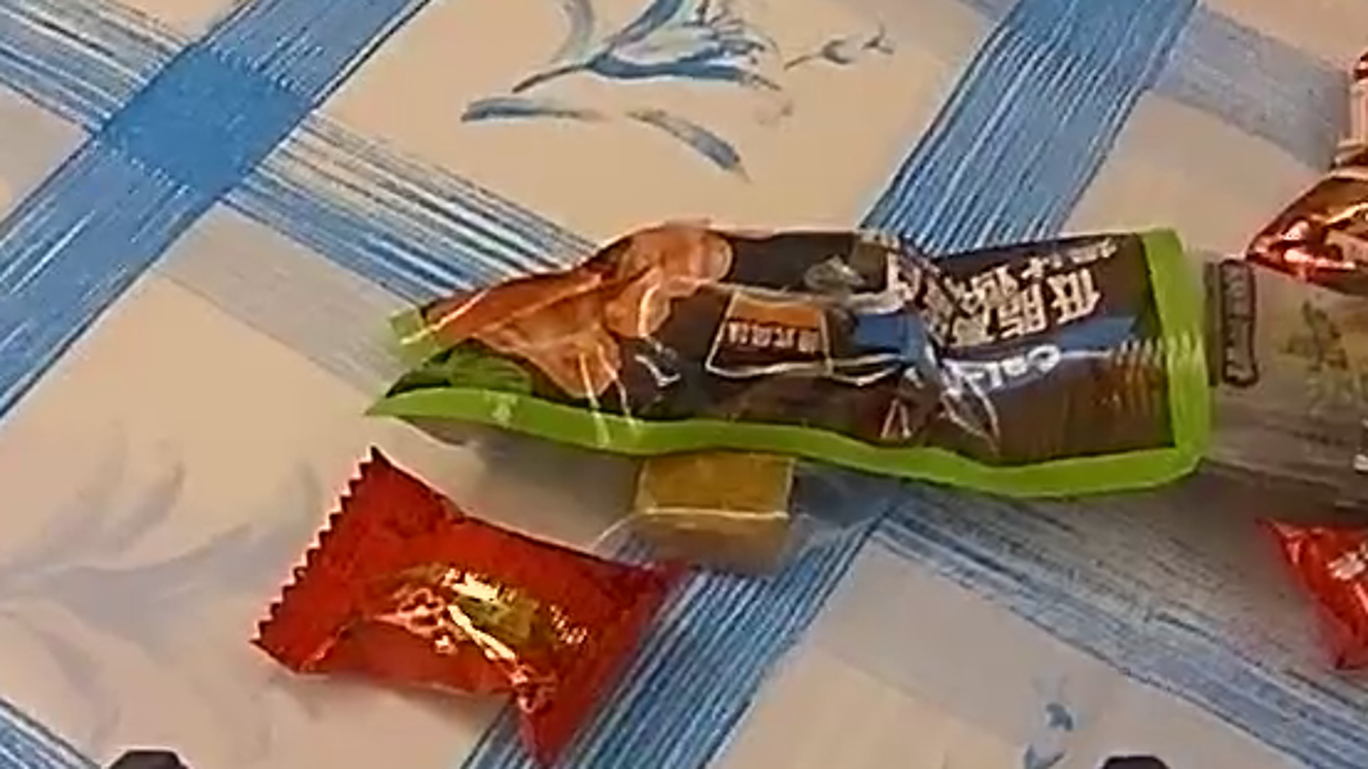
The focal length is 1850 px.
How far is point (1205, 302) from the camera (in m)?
0.262
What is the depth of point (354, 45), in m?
0.316
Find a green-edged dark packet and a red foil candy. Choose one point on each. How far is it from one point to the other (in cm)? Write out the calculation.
Green-edged dark packet: pixel (1030, 372), depth: about 24.3 cm
Red foil candy: pixel (411, 597), depth: about 23.3 cm
Offset in the image plane: about 8.6 cm
Depth offset = 24.3 - 23.3 = 1.0 cm
Distance = sqrt(offset in the image plane^2 + depth offset^2) = sqrt(8.6^2 + 1.0^2) = 8.7 cm
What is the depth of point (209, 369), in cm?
27.2
